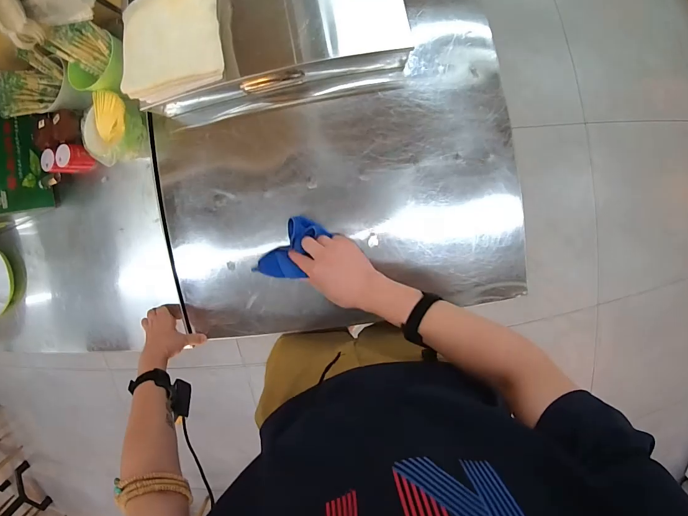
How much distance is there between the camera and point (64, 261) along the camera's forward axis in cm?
185.4

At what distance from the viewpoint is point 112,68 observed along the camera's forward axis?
0.50 m

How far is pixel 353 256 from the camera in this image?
579 millimetres

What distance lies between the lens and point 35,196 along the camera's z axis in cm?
60.3

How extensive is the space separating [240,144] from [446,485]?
58.7 centimetres

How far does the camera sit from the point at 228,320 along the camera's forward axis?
697 mm

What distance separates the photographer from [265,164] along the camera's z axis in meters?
0.63

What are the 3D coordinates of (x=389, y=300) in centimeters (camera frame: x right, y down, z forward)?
(6.4, 6.1, 54.3)

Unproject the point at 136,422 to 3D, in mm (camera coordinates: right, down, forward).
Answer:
(-270, 216, 409)

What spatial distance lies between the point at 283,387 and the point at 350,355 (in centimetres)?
12.3

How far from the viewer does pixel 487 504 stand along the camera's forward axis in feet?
0.69

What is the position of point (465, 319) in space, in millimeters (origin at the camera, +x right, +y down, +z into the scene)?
(155, 79, 468)

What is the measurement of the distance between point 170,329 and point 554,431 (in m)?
0.60

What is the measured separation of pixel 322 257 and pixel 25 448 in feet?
10.12

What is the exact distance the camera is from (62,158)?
560mm

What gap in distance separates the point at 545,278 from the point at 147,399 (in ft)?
4.52

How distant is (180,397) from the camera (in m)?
0.53
